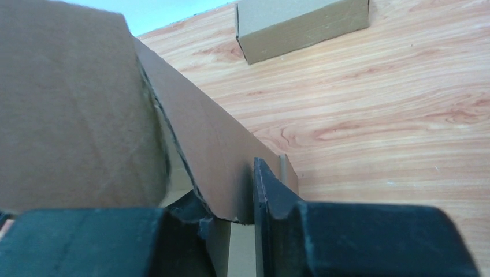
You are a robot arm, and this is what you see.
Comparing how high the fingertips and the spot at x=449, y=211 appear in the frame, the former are higher.
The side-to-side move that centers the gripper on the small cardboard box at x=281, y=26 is 5.9 cm to the right.
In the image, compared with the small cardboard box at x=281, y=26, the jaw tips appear lower.
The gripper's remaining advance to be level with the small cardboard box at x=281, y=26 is 25.7 cm.
